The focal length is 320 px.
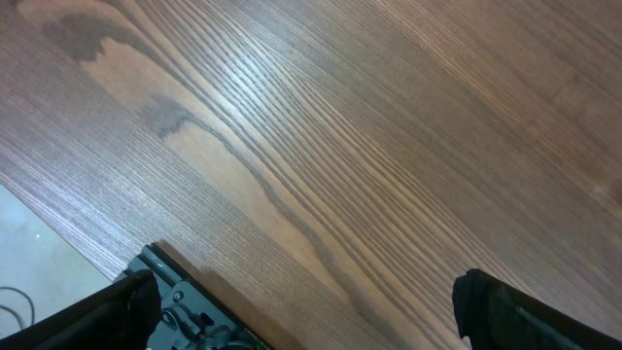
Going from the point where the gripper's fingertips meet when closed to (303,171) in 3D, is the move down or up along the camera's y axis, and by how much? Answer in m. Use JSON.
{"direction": "up", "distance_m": 0.038}

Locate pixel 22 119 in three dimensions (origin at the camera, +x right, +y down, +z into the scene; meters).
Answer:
(-0.310, -0.061, 0.334)

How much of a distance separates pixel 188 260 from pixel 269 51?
0.799 ft

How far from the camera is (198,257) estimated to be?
33.0 cm

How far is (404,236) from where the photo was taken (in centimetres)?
34.1

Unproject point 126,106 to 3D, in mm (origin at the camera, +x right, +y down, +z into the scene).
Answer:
(-202, -75, 340)

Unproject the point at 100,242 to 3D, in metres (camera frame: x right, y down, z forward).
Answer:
(-0.222, 0.070, 0.327)

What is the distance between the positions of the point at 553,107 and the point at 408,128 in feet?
0.569

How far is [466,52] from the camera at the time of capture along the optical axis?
1.186 feet

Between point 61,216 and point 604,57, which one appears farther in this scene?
point 604,57

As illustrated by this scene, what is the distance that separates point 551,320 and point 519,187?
0.340m

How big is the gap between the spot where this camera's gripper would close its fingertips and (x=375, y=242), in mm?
256

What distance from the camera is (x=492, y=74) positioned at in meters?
0.360

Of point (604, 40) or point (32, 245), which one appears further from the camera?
point (604, 40)

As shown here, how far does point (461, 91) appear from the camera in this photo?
35.7 cm

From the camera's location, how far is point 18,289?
323 mm

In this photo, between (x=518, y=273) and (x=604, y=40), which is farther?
(x=604, y=40)

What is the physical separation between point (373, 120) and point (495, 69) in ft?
0.511

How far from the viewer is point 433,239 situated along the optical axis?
0.342 meters

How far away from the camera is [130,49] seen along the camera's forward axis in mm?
346

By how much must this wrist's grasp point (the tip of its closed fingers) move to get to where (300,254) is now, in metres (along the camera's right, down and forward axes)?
(-0.012, 0.049, 0.240)

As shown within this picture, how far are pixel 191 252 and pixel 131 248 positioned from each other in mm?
63

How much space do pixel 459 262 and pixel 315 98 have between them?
9.38 inches

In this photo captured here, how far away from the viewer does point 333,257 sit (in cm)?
33.6

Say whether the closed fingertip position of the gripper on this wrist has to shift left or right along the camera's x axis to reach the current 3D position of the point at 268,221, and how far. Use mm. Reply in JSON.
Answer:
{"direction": "left", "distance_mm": 46}
